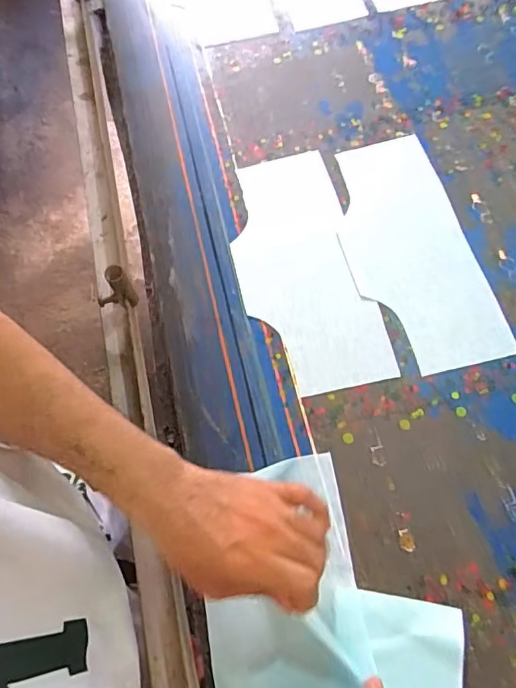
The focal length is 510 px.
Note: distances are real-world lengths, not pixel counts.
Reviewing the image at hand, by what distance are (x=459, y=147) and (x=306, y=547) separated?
0.502 metres

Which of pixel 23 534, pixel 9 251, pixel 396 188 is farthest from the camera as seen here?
pixel 9 251

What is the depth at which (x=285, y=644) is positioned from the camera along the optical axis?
42.7cm

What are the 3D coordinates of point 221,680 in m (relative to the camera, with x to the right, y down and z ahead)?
(-0.031, 0.280, 0.426)

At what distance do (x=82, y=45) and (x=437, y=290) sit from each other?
0.593 metres

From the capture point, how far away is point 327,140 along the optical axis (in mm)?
620

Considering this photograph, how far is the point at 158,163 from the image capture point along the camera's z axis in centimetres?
61.6

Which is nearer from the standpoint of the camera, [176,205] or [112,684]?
[112,684]

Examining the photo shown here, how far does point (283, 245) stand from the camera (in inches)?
22.26

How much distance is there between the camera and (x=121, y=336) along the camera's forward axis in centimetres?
53.7

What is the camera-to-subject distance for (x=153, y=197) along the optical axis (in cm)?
59.7

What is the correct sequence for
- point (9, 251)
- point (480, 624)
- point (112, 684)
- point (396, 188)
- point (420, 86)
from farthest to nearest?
point (9, 251) > point (420, 86) > point (396, 188) > point (480, 624) > point (112, 684)

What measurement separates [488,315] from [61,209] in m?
1.501

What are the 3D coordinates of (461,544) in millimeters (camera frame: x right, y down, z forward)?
(178, 176, 455)

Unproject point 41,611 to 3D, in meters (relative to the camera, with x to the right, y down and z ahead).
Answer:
(-0.133, 0.163, 0.309)

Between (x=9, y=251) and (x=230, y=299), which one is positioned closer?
(x=230, y=299)

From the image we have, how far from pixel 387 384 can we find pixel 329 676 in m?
0.255

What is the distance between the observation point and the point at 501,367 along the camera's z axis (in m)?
0.513

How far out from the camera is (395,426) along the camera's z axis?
49.2 cm

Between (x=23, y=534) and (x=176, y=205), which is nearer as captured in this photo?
(x=23, y=534)

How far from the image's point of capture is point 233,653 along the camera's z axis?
0.431 metres

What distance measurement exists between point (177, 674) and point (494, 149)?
0.650m

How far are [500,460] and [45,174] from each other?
71.20 inches
